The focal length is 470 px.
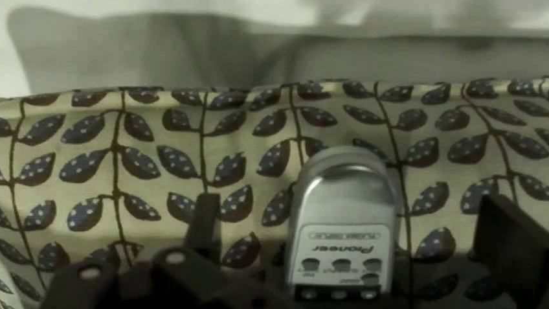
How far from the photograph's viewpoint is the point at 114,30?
0.969 ft

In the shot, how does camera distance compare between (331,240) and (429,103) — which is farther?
(429,103)

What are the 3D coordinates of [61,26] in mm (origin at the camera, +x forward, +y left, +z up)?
(295, 134, 80)

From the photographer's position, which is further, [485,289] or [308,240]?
[485,289]

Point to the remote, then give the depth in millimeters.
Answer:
[340, 240], 179 millimeters

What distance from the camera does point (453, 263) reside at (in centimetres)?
20.9

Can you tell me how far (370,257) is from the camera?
0.604 ft

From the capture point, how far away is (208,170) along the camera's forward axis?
208 millimetres

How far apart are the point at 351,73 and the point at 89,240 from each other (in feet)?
0.612

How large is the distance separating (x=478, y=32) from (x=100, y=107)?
0.717ft

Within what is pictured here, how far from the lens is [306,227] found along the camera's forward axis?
176 millimetres

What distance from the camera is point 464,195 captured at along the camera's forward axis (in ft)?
0.678

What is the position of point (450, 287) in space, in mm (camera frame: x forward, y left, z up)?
(213, -78, -59)

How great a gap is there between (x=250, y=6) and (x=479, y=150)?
0.153 metres

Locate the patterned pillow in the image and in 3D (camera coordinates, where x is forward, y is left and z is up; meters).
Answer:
(117, 185), at (0.205, 0.069, -0.014)

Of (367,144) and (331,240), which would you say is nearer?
(331,240)

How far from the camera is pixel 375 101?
0.757ft

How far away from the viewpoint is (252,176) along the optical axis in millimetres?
209

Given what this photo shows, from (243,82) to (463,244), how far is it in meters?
0.169
